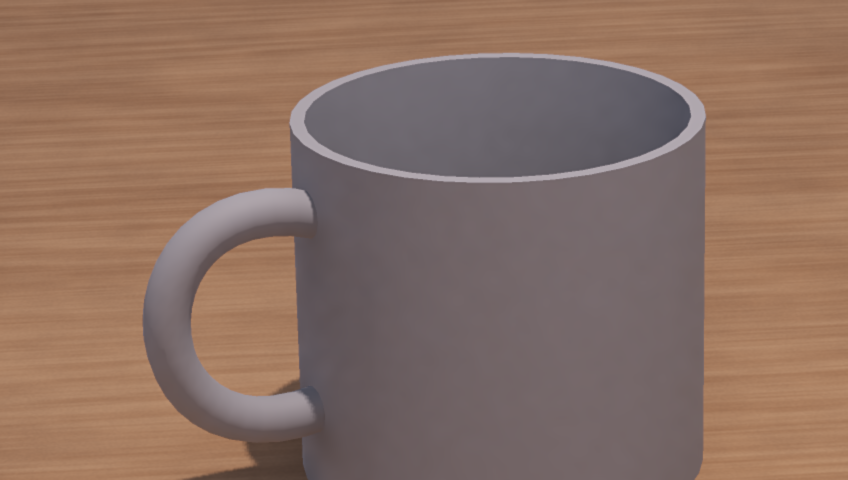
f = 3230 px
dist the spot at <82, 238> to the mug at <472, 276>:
0.219m
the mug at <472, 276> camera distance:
0.646m
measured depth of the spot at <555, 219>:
0.642m
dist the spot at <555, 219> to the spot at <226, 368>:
0.139m
